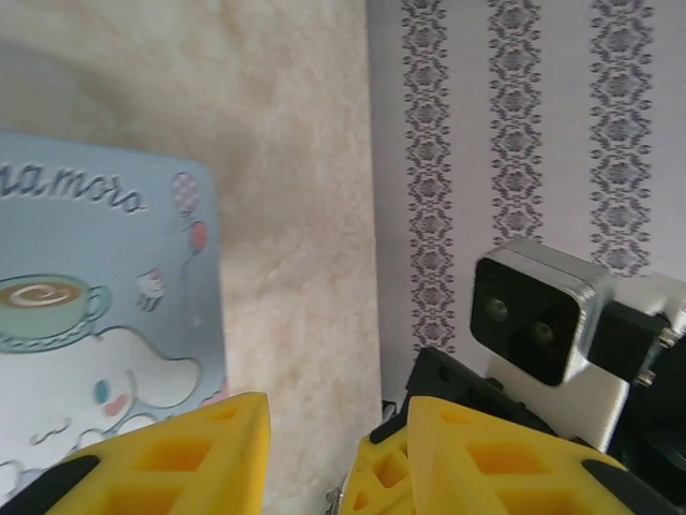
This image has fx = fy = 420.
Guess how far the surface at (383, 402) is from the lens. The range from the camera to the surface at (383, 402) is 74.0 cm.
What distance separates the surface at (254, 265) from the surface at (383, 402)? The distance of the surface at (254, 265) from the surface at (383, 402) is about 48.0 cm.
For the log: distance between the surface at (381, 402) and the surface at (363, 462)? The actual distance between the surface at (381, 402) and the surface at (363, 462) is close to 55.5 cm.
